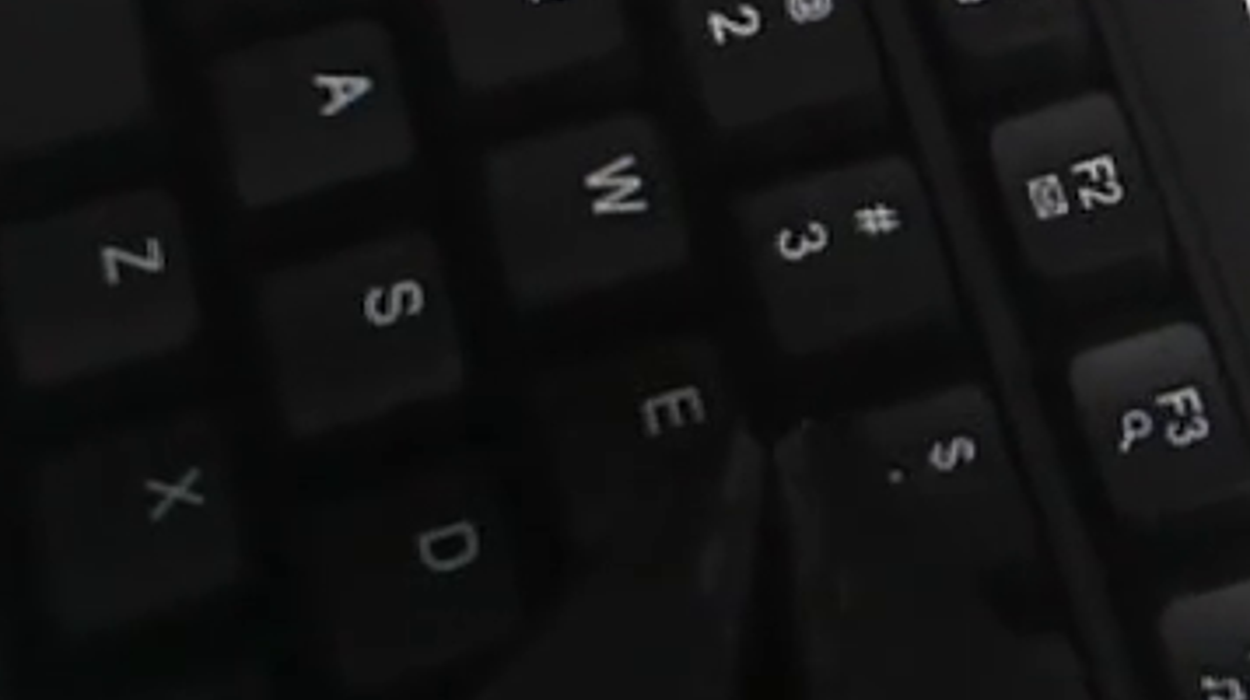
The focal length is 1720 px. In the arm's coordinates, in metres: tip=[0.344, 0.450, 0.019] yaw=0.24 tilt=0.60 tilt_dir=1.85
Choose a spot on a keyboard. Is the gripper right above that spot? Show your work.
Keyboard: pixel (344, 89)
Going straight down, the gripper lands at: (765, 638)
Gap right in the picture: about -0.035 m
Gap up in the picture: about 0.043 m
Picture right, in the arm's axes = (cos(yaw), sin(yaw)) = (cos(0.24), sin(0.24)) = (0.971, 0.238)
Picture up, in the arm's axes = (-sin(yaw), cos(yaw)) = (-0.238, 0.971)
Move = gap right * picture right + gap up * picture up = -0.035 * (0.971, 0.238) + 0.043 * (-0.238, 0.971) = (-0.044, 0.033) m
Goal = tip + move = (0.344, 0.450) + (-0.044, 0.033) = (0.300, 0.483) m
Length of the move = sqrt((-0.044)^2 + 0.033^2) = 0.055 m
Lined up (within 0.02 m)? 0.055 >= 0.02, so no
